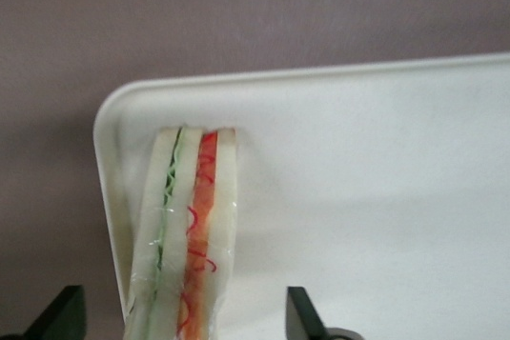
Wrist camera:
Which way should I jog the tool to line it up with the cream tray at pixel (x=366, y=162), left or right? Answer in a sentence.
The answer is right.
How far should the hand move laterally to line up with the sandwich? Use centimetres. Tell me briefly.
About 0.3 cm to the left.
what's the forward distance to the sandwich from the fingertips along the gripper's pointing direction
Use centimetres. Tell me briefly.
About 1.8 cm, forward only.
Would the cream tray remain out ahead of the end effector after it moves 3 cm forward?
Yes
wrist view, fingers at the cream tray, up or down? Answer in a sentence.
Shift up.
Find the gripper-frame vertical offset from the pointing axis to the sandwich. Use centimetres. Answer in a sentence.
Shift 1.0 cm up to line up.
